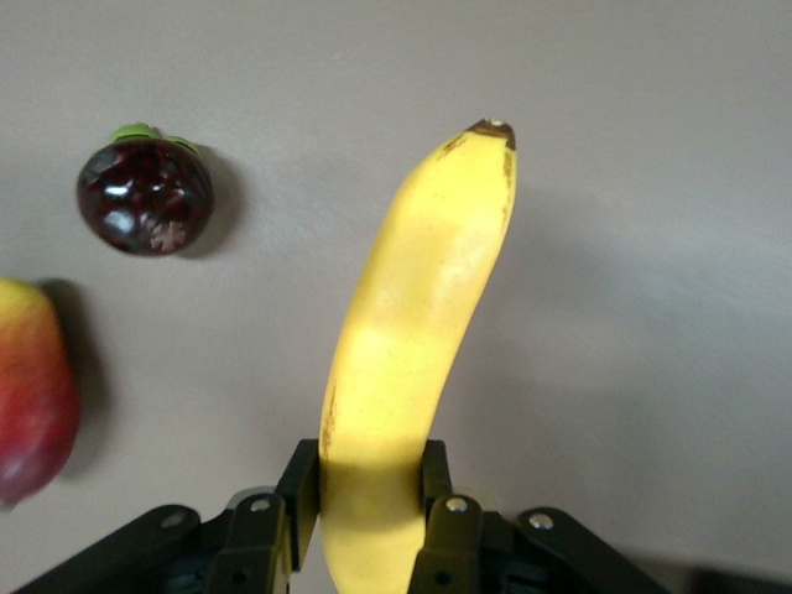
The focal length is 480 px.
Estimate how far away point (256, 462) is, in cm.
28.8
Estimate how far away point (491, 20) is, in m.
0.250
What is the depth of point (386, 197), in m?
0.264
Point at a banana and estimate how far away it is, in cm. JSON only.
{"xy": [416, 335], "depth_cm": 12.5}
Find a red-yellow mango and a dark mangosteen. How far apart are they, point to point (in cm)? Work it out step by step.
Red-yellow mango: pixel (31, 390), depth ≈ 24.4 cm
Dark mangosteen: pixel (146, 196), depth ≈ 22.2 cm
Offset in the image plane ≈ 11.8 cm
Depth offset = 24.4 − 22.2 = 2.2 cm
Total distance = √(offset in the image plane² + depth offset²) = √(11.8² + 2.2²) = 12.0 cm
